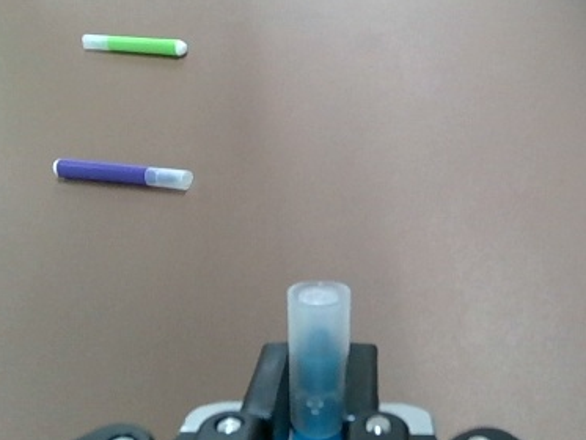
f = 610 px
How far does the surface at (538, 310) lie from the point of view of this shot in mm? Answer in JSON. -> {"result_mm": 346}
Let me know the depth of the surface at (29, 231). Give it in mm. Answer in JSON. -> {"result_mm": 509}
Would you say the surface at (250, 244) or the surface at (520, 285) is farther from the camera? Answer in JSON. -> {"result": "surface at (250, 244)"}
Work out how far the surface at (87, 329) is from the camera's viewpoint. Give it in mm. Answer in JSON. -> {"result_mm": 432}
